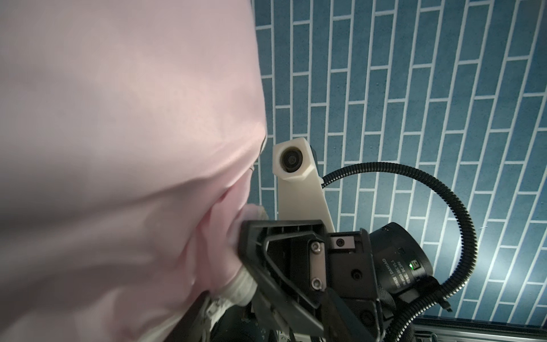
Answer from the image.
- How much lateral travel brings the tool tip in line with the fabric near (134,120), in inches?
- Left: 1.4 in.
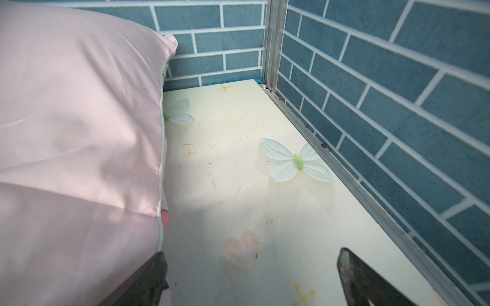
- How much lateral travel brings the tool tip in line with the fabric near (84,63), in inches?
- Left: 5.1 in.
